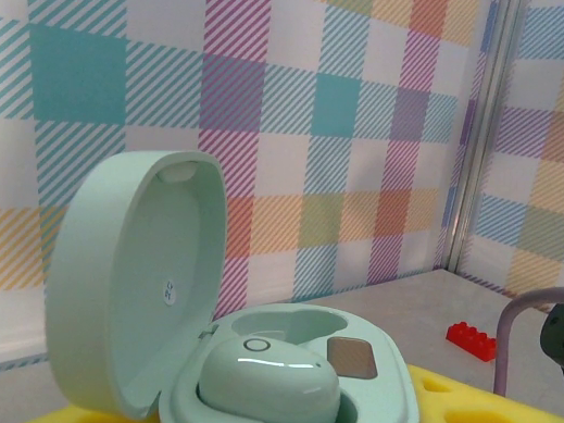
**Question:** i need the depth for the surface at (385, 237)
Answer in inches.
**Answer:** 31.3 inches

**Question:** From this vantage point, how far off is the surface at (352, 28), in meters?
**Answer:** 0.623 meters

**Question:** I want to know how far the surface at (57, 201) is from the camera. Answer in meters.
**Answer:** 0.451 meters

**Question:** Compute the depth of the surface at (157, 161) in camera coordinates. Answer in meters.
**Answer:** 0.063 meters

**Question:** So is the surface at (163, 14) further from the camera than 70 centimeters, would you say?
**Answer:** no

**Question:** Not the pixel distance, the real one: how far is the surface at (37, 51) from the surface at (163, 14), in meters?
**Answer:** 0.134 meters

